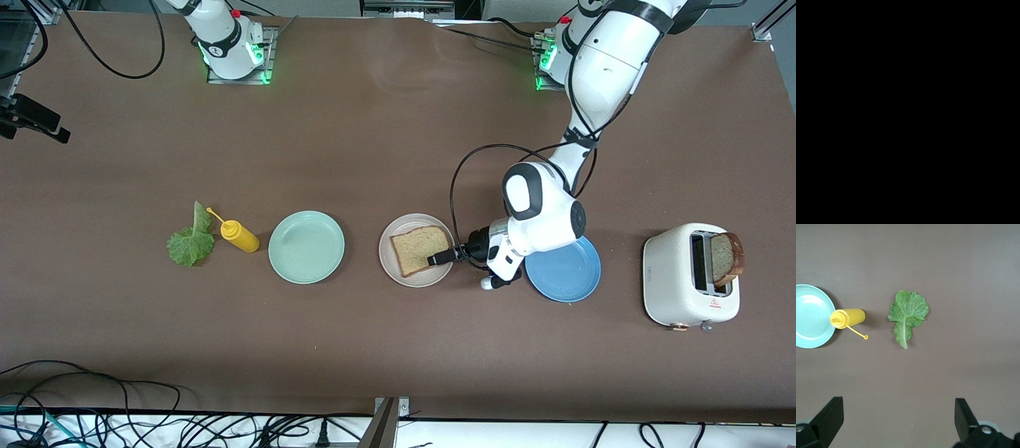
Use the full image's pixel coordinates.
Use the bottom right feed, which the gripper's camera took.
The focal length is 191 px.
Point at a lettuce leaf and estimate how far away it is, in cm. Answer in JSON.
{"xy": [907, 315], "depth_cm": 57.1}
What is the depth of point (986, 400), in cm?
61.9
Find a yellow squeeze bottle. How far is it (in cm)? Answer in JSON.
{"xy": [848, 318], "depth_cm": 47.2}
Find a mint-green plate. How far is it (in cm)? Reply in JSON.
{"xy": [803, 314], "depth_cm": 60.7}
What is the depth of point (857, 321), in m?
0.537
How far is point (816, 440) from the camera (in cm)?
9.8
